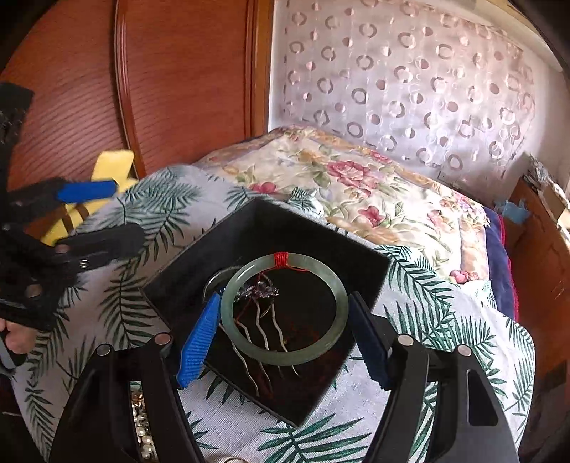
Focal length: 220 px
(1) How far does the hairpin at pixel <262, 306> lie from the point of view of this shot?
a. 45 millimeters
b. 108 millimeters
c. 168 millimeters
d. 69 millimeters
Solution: c
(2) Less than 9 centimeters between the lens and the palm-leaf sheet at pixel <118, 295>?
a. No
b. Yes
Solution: a
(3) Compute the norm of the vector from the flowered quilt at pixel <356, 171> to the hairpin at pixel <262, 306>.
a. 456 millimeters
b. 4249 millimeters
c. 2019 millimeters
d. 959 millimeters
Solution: d
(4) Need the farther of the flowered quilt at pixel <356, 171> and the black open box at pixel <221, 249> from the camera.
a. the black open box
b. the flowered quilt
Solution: b
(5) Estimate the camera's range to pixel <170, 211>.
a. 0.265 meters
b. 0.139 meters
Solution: a
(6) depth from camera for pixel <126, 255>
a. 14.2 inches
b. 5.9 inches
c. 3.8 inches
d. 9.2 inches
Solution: c
